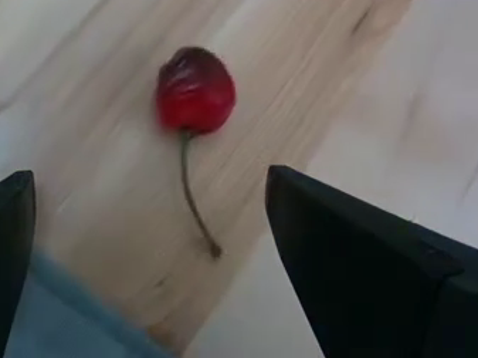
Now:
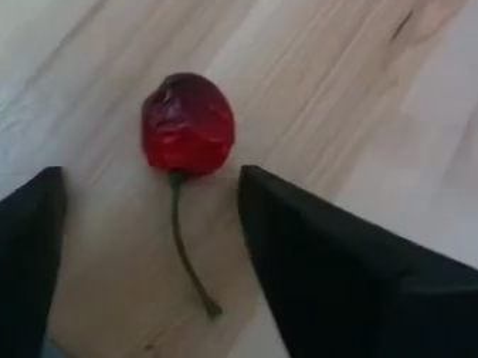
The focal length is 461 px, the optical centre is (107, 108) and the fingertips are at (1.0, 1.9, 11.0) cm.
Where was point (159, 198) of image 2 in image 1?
[169, 153]
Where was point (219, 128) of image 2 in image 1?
[224, 92]
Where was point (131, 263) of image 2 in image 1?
[144, 210]
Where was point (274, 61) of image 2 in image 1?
[262, 44]
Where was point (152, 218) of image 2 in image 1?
[163, 171]
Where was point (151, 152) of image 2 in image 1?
[165, 111]
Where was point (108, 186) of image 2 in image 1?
[125, 144]
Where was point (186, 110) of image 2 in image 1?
[198, 74]
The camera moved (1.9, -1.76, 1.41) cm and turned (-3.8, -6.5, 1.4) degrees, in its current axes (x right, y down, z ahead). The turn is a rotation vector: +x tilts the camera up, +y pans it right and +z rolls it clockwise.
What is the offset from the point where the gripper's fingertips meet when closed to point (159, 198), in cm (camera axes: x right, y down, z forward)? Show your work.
Same point in image 1: (169, 153)
Lens distortion: small
Corrected for the turn = (169, 153) rotated by (3.8, 6.5, -1.4) degrees = (224, 121)
Parallax in y = 121 − 198 = -77 px
Pixels from centre = 121 − 108 = 13 px
Depth = (focal length × move down − pixels from centre × move ahead) ÷ parallax = (461 × (-1.76) − 13 × 1.41) ÷ (-77) = (-811.36 − 18.33) ÷ (-77) = -829.69 ÷ (-77) = 10.8 cm
Right of the camera = (x − centre x) × depth ÷ focal length = (159 − 107) × 10.8 ÷ 461 = 1.2 cm
Down from the camera = (y − centre y) × depth ÷ focal length = (198 − 108) × 10.8 ÷ 461 = 2.1 cm
Offset = (right, down, depth) − fingertips = (1.2, 2.1, 10.8) − (1.0, 1.9, 11.0) = (0.2, 0.2, -0.2) cm
Would closing now pinch that exact spot? yes
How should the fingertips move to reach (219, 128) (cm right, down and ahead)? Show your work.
Same point in image 1: (224, 92)
Lens distortion: small
Corrected for the turn = (224, 92) rotated by (3.8, 6.5, -1.4) degrees = (281, 56)
Parallax in y = 56 − 128 = -72 px
Pixels from centre = 56 − 108 = -52 px
Depth = (focal length × move down − pixels from centre × move ahead) ÷ parallax = (461 × (-1.76) − (-52) × 1.41) ÷ (-72) = (-811.36 − (-73.32)) ÷ (-72) = -738.04 ÷ (-72) = 10.3 cm
Right of the camera = (x − centre x) × depth ÷ focal length = (219 − 107) × 10.3 ÷ 461 = 2.5 cm
Down from the camera = (y − centre y) × depth ÷ focal length = (128 − 108) × 10.3 ÷ 461 = 0.4 cm
Offset = (right, down, depth) − fingertips = (2.5, 0.4, 10.3) − (1.0, 1.9, 11.0) = (1.5, -1.5, -0.7) cm
Would closing now pinch that exact spot? maybe
